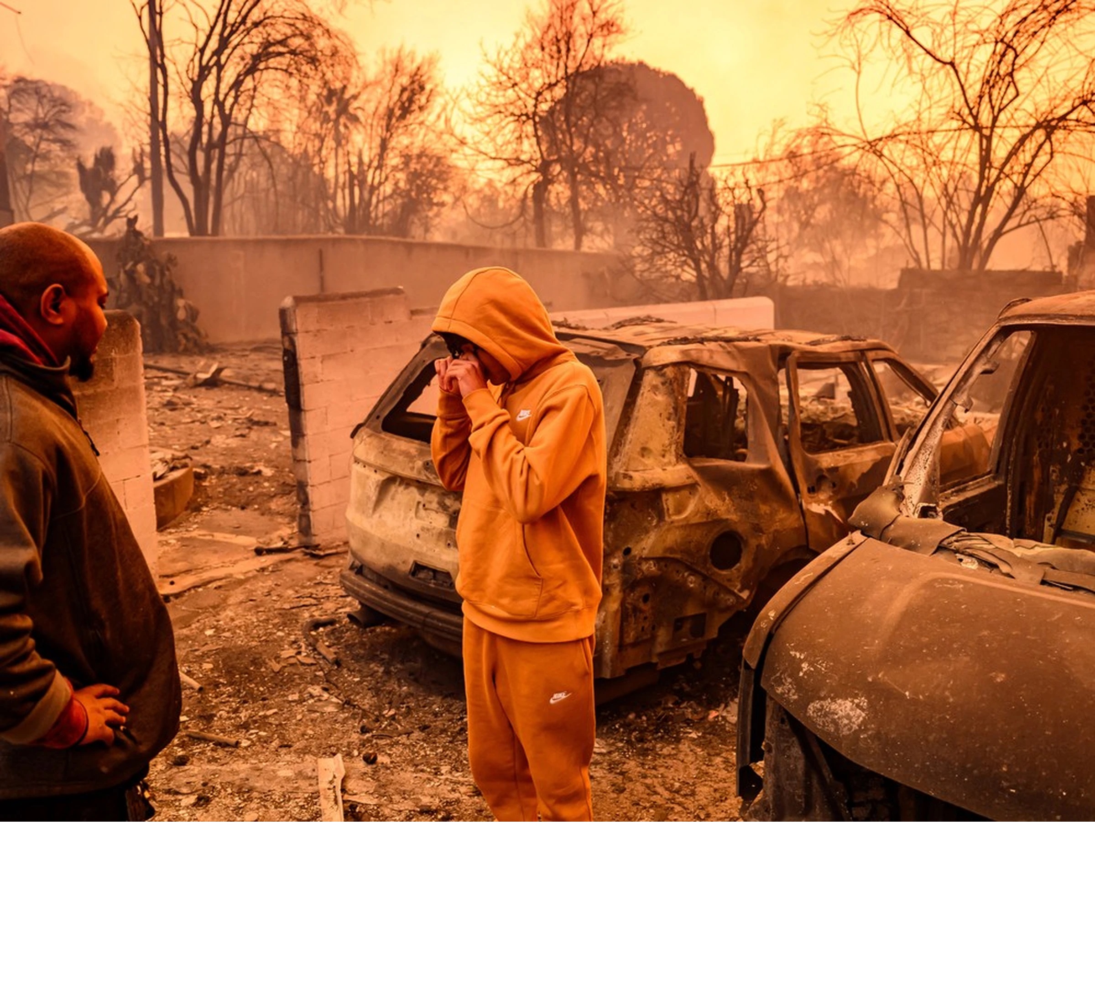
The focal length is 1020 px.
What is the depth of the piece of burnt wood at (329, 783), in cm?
318.4
